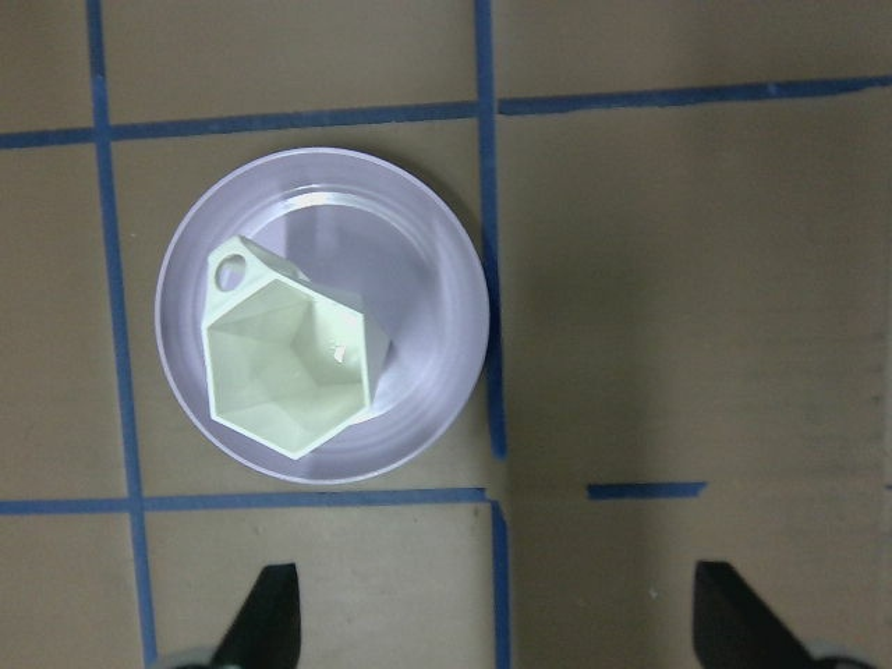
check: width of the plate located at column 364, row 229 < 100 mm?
nope
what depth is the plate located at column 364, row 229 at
392 mm from the camera.
